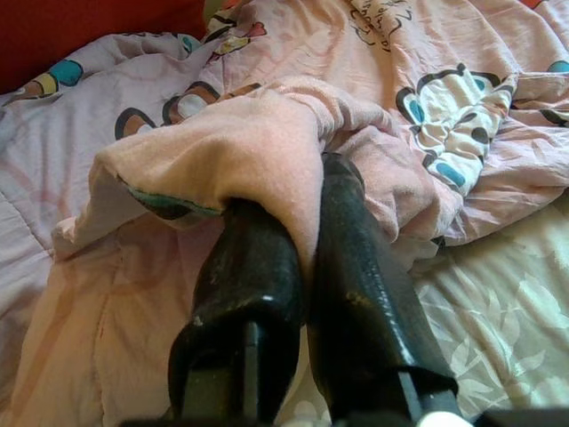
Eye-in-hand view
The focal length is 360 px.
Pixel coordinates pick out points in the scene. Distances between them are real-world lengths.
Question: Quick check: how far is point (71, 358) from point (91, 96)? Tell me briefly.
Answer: Roughly 11.6in in a straight line.

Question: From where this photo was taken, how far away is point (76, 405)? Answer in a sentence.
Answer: I'd estimate 10.0in.

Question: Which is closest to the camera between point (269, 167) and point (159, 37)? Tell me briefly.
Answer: Looks like point (269, 167).

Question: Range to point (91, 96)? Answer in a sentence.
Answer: It's 16.3in away.

